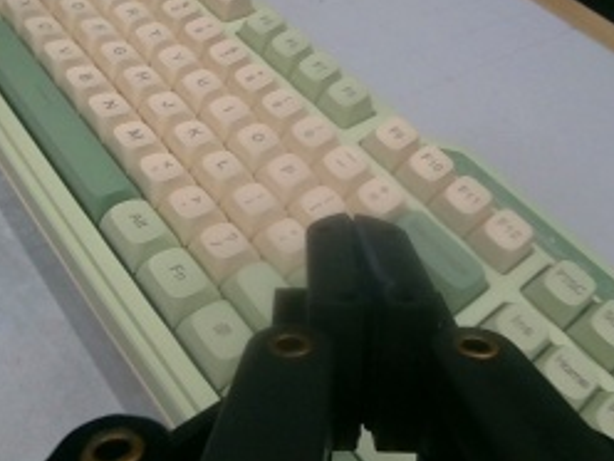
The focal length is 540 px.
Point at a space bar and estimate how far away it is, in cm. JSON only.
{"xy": [95, 179], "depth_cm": 17.9}
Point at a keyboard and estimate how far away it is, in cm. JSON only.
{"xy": [184, 135], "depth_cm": 19.8}
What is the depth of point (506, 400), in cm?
6.3
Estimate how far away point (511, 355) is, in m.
0.07
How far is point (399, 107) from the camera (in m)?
0.29
